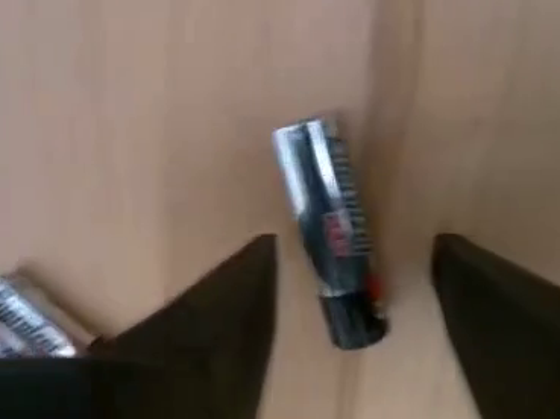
**Can I get the width of the silvery battery at (328, 219)? In centimeters, please. Tell me briefly.**
roughly 1.2 cm

**How long is the silvery battery at (328, 219) in reality? In centimeters, please. Tell me briefly.**
Probably 4.6 cm.

**I want to know how far the silvery battery at (328, 219) is from the camera. In centimeters, please. Tell me briefly.**
Estimated at 8.8 cm.

